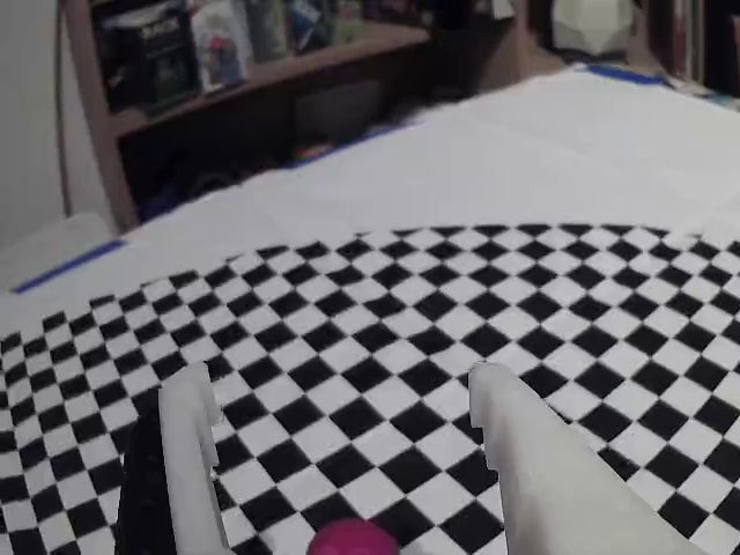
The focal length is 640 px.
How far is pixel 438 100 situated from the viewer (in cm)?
142.3

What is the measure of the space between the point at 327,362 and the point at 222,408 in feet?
0.20

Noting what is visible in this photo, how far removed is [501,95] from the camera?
65.1 centimetres

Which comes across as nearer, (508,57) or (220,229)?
(220,229)

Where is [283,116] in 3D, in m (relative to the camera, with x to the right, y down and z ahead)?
(-0.278, -0.331, 1.278)

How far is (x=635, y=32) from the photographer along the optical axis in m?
1.35

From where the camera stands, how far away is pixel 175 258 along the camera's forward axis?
1.400 ft

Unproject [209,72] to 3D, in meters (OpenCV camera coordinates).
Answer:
(-0.315, -0.308, 0.881)

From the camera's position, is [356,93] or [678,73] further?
[356,93]

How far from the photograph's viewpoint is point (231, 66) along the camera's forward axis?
35.36 inches

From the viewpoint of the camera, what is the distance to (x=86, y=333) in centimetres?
36.1

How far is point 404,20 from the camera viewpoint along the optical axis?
3.630 ft

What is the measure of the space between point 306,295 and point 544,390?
0.510 feet

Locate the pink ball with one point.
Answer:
(350,539)

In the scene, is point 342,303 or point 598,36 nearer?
point 342,303

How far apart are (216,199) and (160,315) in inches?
6.10

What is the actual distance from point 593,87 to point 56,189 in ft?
3.05

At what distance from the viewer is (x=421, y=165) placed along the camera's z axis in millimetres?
513
